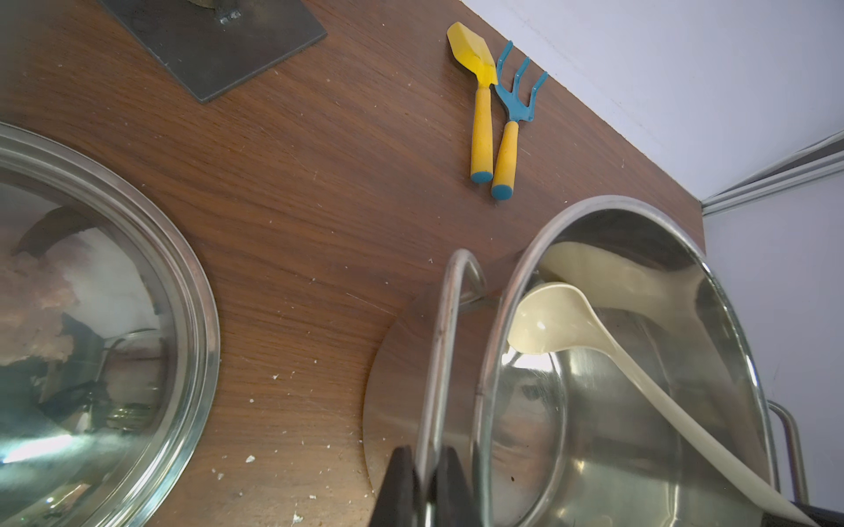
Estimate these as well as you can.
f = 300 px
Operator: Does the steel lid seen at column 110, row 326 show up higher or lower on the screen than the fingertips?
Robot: The steel lid seen at column 110, row 326 is higher in the shot.
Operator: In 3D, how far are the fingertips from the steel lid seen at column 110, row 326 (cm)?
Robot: Estimated at 22cm.
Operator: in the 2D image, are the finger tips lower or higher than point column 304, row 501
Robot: The finger tips are higher in the 2D image.
